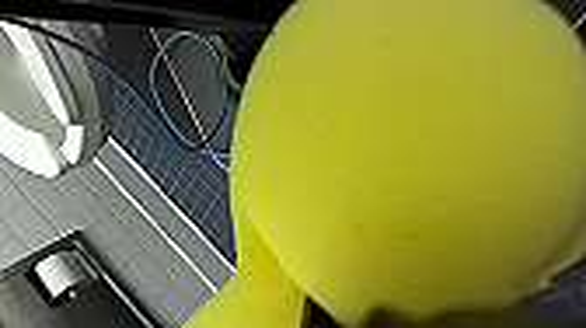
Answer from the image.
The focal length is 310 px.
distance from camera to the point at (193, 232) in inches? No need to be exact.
Maybe 41 inches.
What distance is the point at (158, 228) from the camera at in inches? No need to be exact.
It's 39 inches away.
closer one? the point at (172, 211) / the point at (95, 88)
The point at (95, 88) sits closer.
